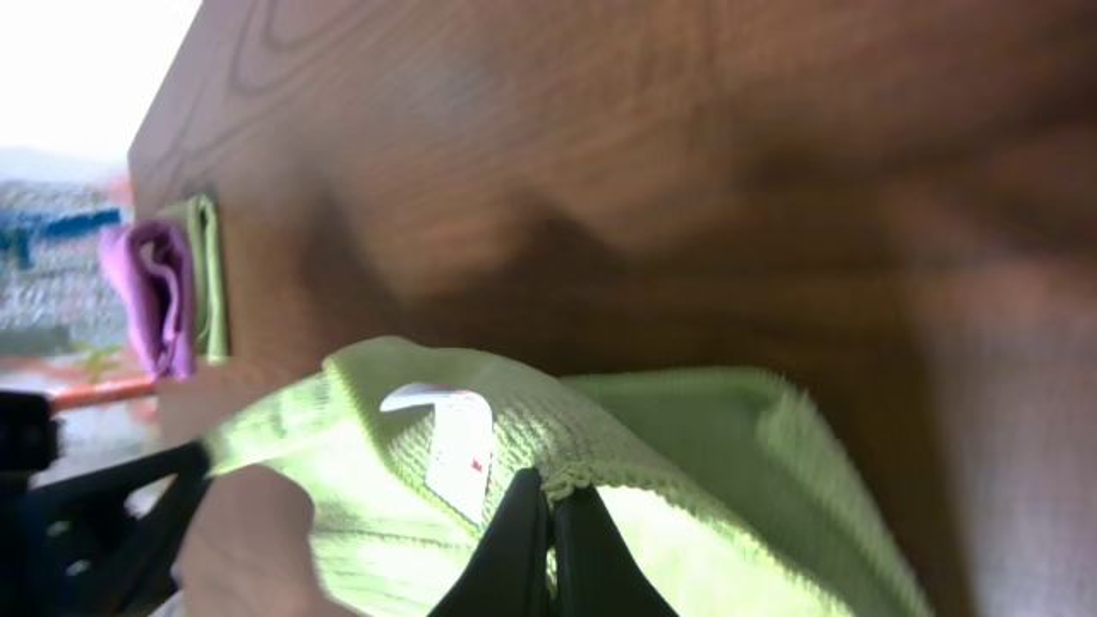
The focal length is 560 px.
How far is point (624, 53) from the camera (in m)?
0.181
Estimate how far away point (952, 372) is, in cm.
12.6
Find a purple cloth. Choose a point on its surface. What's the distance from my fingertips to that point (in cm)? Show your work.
Where the fingertips would meet: pixel (542, 510), depth ~ 9.5 cm
Purple cloth: pixel (146, 263), depth ~ 49.2 cm
Ahead = object depth - fingertip depth = 49.2 - 9.5 = 39.7 cm
Right of the fingertips ~ -35.4 cm
Down from the fingertips ~ -7.3 cm
Straight-line distance = sqrt(ahead**2 + right**2 + down**2) = sqrt(39.7**2 + (-35.4)**2 + (-7.3)**2) = 53.7 cm
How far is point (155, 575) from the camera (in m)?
0.257
